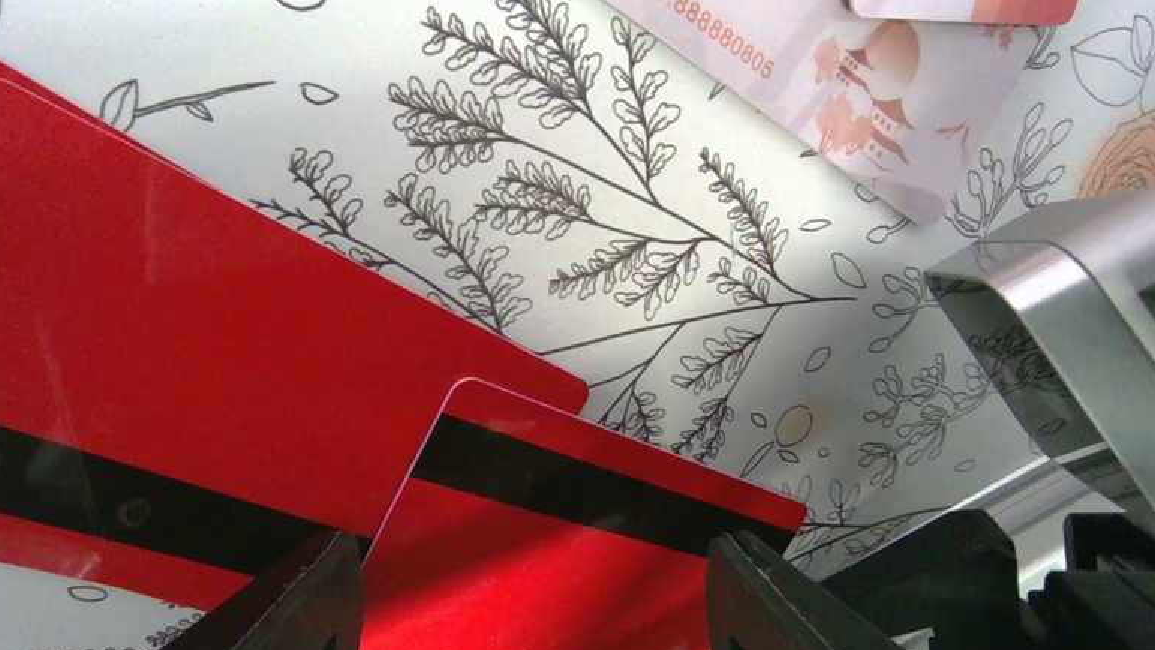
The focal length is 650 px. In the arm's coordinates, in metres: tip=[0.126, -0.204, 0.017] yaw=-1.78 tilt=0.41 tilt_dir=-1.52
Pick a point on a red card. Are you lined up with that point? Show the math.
Red card: at (141, 333)
Spot straight below the gripper: (508, 520)
Offset right in the picture ≈ -0.046 m
Offset up in the picture ≈ 0.039 m
Picture right, in the arm's axes = (cos(yaw), sin(yaw)) = (cos(-1.78), sin(-1.78)) = (-0.208, -0.978)
Picture up, in the arm's axes = (-sin(yaw), cos(yaw)) = (0.978, -0.208)
Move = offset right × picture right + offset up × picture up = -0.046 × (-0.208, -0.978) + 0.039 × (0.978, -0.208) = (0.048, 0.037) m
Goal = tip + move = (0.126, -0.204) + (0.048, 0.037) = (0.174, -0.167) m
Length of the move = √(0.048² + 0.037²) = 0.061 m
Lined up (within 0.02 m)? 0.061 ≥ 0.02, so no
